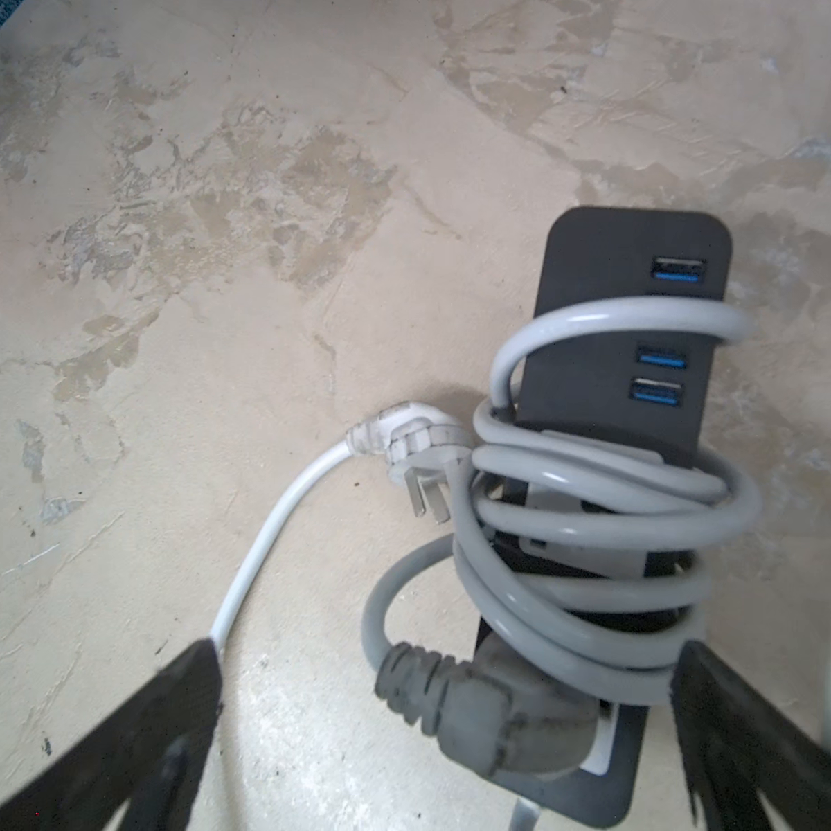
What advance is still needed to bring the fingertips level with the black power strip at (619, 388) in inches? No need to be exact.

2

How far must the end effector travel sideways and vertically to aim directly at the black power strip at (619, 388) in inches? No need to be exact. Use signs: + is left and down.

-2, -1

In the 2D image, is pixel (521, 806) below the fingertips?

yes

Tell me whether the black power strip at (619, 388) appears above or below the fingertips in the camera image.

above

